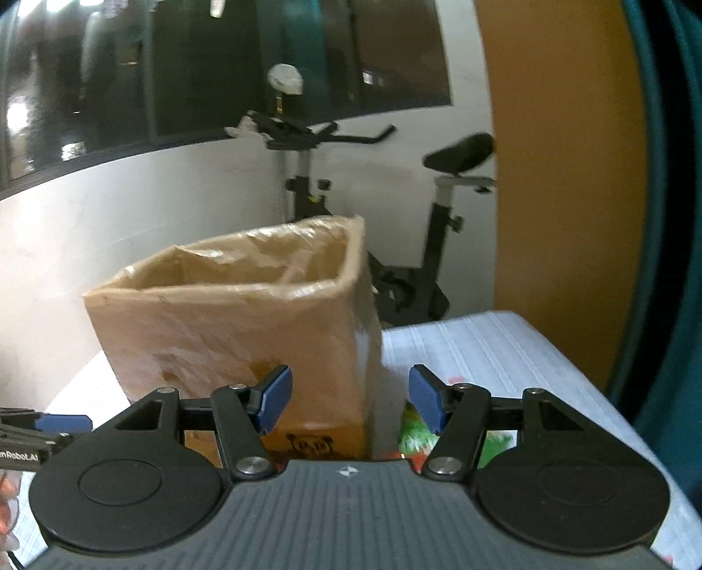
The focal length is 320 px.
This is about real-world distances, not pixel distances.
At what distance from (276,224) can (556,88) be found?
1442mm

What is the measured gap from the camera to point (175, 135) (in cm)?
123.3

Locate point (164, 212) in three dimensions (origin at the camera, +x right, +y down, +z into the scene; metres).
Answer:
(-0.741, -0.311, 1.162)

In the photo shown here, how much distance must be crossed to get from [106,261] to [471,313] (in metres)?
1.472

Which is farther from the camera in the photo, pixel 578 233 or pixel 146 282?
pixel 578 233

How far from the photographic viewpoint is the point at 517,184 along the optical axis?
53.8 centimetres

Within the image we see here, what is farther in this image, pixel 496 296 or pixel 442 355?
pixel 496 296

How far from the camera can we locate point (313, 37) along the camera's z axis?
4.754ft

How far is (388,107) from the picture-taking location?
1305 millimetres

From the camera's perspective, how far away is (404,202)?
1.319m

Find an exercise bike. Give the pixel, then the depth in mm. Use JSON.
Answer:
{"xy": [436, 237], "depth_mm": 1020}

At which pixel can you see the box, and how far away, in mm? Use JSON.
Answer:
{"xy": [237, 325], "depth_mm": 240}

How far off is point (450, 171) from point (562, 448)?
37.21 inches

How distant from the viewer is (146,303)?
9.82 inches

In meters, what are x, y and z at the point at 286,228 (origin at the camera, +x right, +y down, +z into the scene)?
(-0.079, -0.080, 0.423)

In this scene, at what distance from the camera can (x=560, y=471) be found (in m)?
0.046

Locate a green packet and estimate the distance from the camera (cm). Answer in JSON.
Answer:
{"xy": [413, 434], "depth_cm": 27.3}

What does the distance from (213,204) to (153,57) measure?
32.43 inches

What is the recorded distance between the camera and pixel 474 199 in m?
1.133

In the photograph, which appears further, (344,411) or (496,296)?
(496,296)
